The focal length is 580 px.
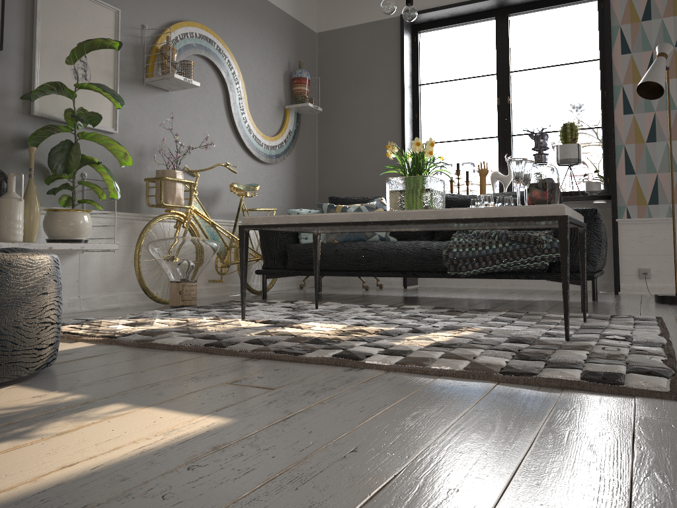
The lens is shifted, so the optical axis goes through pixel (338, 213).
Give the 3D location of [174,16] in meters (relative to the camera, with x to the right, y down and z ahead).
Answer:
(-1.18, -1.42, 4.23)

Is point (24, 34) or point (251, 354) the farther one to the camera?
point (24, 34)

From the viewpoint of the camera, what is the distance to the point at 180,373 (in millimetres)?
1641

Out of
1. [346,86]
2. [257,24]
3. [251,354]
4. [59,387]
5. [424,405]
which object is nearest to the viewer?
[424,405]

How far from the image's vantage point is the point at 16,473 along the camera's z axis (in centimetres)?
89

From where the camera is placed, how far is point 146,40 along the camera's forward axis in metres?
3.98

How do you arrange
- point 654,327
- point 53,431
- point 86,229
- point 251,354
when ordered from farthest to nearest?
point 86,229, point 654,327, point 251,354, point 53,431

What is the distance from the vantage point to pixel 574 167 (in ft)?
111

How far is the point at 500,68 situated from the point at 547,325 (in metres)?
3.45

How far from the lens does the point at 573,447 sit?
3.29ft

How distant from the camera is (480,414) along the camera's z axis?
3.98ft

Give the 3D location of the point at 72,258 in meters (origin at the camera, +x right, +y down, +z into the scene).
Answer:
(-1.55, 0.26, 3.40)

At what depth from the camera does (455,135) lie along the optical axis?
122ft

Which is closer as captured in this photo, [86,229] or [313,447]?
[313,447]

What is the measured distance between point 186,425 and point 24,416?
1.17ft

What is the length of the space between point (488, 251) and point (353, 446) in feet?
8.41

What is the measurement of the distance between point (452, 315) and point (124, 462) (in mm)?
2250

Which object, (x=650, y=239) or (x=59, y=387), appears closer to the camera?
(x=59, y=387)

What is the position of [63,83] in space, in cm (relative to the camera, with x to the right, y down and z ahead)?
(-158, -75, 337)

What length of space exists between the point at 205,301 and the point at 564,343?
2.70 metres

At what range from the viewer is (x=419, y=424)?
1.14 m

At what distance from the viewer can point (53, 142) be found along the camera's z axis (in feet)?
10.9

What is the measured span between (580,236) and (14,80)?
300 cm
